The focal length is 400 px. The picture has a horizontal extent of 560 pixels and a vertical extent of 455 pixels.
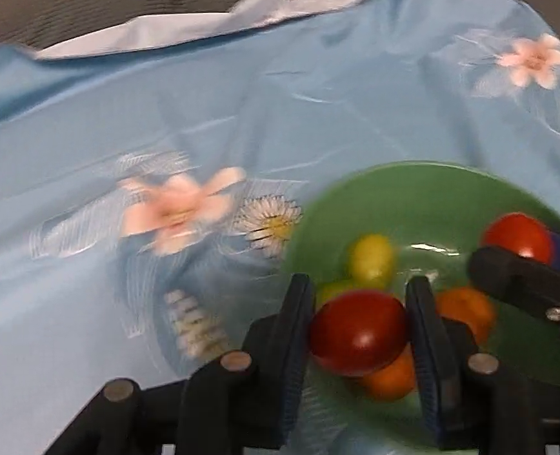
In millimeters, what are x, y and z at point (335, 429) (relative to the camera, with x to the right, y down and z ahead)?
(27, 121, 213)

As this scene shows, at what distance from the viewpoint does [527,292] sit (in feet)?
0.35

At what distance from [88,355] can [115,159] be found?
0.648ft

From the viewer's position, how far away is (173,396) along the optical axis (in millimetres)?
80

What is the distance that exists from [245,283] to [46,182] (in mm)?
233

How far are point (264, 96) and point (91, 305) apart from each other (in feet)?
0.91

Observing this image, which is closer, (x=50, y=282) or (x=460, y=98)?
(x=50, y=282)

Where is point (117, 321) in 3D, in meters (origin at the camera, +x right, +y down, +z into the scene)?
(-0.119, 0.068, 0.263)

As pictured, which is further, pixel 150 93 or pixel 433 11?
pixel 433 11

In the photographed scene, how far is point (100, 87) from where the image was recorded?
46.1cm

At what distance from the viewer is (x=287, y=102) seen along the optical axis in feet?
1.42

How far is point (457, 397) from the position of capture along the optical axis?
69 mm

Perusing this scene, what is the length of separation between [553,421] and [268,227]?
10.74 inches

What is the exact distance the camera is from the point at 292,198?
344mm

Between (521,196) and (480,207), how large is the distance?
3.3 cm

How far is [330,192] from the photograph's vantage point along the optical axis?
9.64 inches

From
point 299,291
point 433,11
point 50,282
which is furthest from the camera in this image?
point 433,11

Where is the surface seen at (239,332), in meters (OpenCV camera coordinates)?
(-0.027, 0.064, 0.238)

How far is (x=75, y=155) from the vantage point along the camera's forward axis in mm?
371

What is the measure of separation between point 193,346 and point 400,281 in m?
0.16

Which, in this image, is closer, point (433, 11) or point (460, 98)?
point (460, 98)

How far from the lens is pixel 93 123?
0.41m

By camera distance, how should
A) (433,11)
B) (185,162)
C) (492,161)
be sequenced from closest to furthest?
1. (185,162)
2. (492,161)
3. (433,11)
